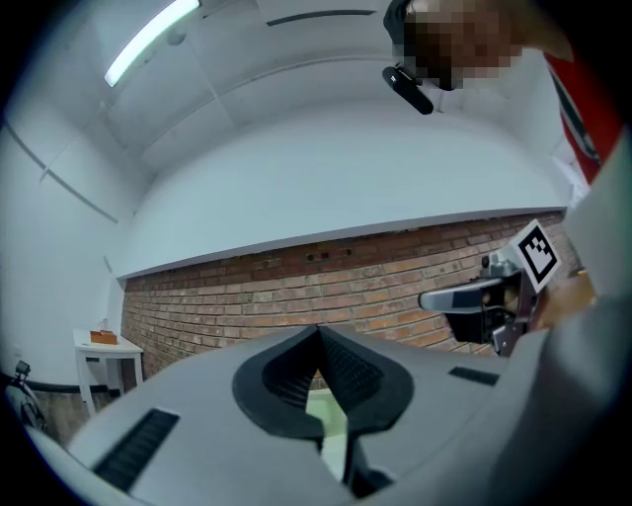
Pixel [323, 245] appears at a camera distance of 30.4 inches.
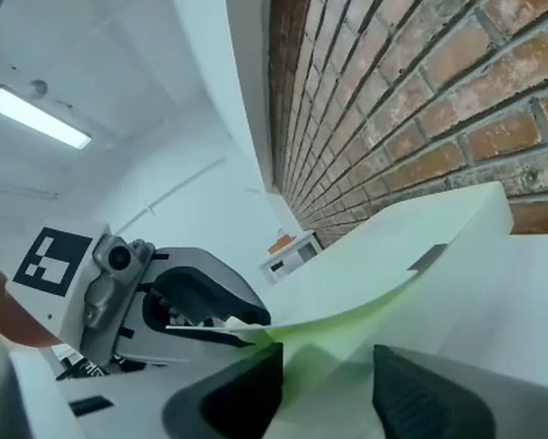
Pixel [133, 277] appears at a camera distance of 6.0 inches.
